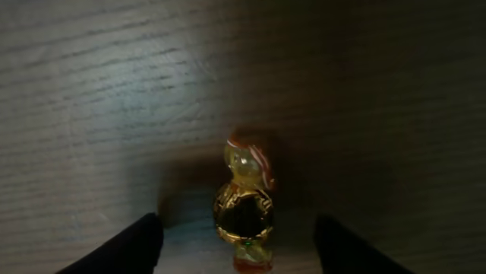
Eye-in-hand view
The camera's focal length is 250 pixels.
- gripper-frame offset to the gold candy located at [243, 199]: Right by 0.0 centimetres, up by 1.9 centimetres, back by 1.2 centimetres
